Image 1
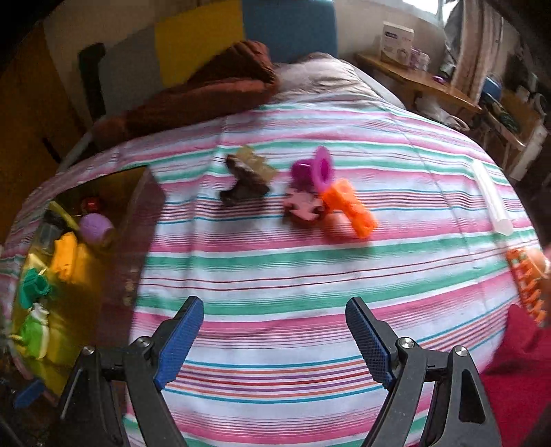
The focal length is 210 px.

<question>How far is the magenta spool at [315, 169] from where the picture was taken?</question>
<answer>20.1 cm</answer>
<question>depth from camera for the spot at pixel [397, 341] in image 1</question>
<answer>6.8 cm</answer>
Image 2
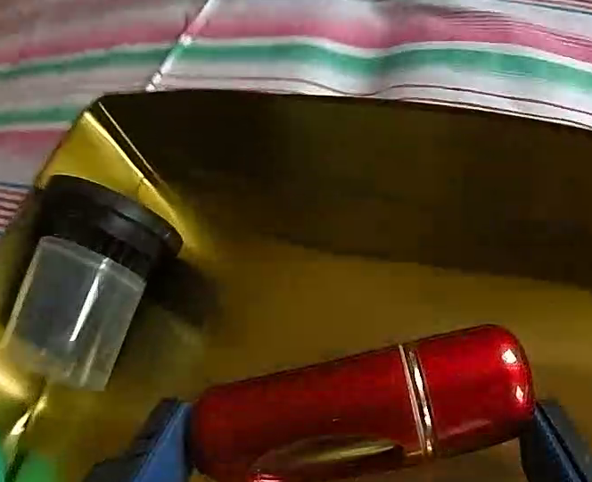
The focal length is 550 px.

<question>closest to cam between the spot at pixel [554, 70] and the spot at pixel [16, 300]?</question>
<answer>the spot at pixel [16, 300]</answer>
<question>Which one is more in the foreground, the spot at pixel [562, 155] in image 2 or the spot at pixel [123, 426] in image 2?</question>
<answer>the spot at pixel [562, 155] in image 2</answer>
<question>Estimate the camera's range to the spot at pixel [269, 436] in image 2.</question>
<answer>10.3 cm</answer>
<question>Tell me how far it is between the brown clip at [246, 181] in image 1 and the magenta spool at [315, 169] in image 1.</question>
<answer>7.0 cm</answer>
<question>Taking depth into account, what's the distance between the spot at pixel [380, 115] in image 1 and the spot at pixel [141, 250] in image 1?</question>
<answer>45.1 cm</answer>
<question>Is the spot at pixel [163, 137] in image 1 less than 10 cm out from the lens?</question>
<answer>no</answer>
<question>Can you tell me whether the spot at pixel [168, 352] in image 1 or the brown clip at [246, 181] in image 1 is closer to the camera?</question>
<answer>the spot at pixel [168, 352] in image 1</answer>
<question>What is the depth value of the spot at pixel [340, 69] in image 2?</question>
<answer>25.2 cm</answer>
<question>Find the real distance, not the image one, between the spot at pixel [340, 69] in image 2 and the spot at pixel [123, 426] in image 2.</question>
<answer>18.3 cm</answer>
